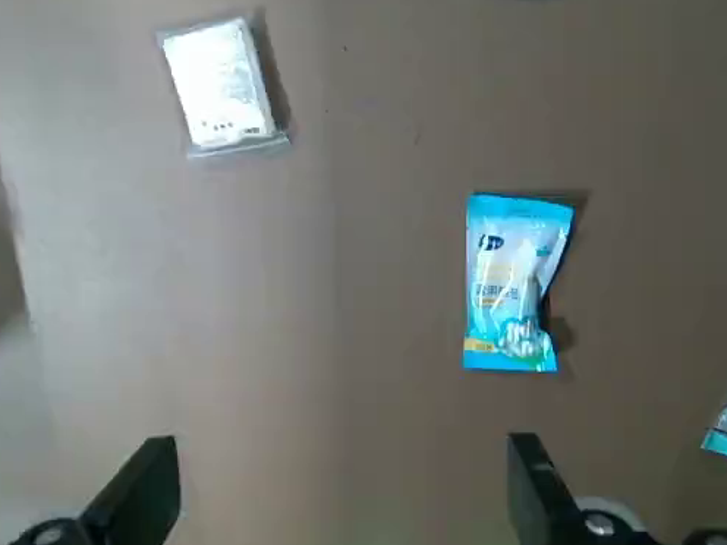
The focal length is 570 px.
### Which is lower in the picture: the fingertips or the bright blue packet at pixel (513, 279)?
the fingertips

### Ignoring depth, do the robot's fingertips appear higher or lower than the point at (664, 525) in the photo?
higher

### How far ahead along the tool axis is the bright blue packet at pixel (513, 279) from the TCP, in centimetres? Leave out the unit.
37

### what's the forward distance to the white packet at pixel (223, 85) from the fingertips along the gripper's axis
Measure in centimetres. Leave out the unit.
34

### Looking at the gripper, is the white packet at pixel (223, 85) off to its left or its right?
left

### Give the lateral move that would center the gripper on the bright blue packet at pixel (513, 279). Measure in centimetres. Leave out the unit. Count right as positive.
13

